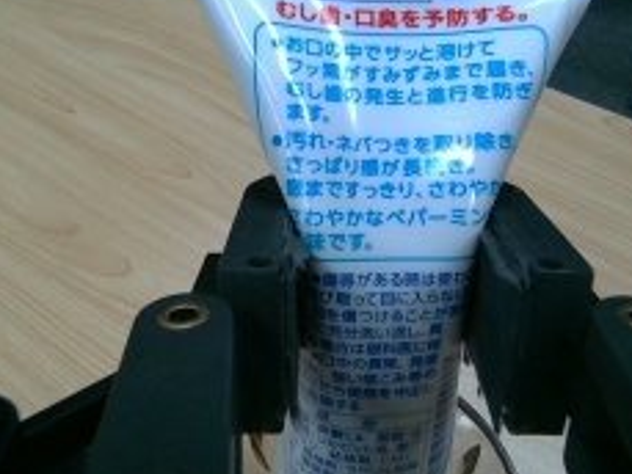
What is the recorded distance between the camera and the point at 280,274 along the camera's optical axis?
75mm

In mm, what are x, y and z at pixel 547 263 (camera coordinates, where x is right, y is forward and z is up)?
(30, 76, -3)

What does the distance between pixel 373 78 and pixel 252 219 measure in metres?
0.027

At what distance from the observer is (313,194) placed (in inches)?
3.31

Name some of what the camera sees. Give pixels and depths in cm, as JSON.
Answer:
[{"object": "white toothpaste tube", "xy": [396, 78], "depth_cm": 7.9}]

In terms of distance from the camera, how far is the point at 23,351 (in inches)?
10.98

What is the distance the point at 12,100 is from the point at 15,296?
0.493 ft

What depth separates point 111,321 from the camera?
0.285 m

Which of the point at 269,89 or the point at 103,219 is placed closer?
the point at 269,89

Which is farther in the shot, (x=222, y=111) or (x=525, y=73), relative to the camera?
(x=222, y=111)

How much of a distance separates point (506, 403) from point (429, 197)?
2.9cm

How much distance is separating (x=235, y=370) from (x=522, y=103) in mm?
52

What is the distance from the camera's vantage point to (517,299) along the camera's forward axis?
2.96 inches

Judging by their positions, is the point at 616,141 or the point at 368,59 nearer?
the point at 368,59

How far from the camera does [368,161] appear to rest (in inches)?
3.24

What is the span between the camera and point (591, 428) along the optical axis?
0.070 metres

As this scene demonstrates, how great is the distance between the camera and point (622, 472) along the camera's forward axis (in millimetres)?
63

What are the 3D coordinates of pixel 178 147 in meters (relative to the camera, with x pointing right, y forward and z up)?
(-0.080, 0.348, 0.052)
